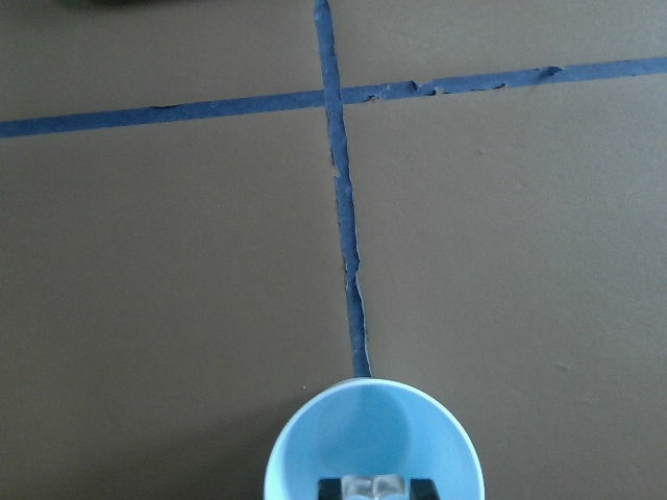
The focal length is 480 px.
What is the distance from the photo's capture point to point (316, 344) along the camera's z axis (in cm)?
25.8

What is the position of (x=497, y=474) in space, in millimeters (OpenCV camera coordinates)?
(84, 117, 249)

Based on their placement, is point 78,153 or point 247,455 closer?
point 247,455

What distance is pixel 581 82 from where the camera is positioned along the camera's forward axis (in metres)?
0.277

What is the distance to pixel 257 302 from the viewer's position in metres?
0.260

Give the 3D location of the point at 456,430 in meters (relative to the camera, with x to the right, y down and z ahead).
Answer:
(0.045, 0.067, 0.176)

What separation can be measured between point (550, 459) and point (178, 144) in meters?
0.263

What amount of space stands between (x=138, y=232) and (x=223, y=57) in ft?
0.366

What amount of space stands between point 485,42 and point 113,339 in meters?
0.267

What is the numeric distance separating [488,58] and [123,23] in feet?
0.701

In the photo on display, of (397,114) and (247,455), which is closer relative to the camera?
(247,455)

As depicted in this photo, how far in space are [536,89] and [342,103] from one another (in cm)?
11.2

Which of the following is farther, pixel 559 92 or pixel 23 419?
pixel 559 92

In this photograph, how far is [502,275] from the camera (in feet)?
0.862

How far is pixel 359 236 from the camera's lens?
265 millimetres

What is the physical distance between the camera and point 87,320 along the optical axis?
259 millimetres

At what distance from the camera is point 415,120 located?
10.79 inches

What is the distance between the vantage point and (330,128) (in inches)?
10.76

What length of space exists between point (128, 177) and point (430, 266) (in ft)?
0.574

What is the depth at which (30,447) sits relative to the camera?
250mm

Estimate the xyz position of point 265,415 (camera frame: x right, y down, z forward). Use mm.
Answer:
(-36, 87, 253)
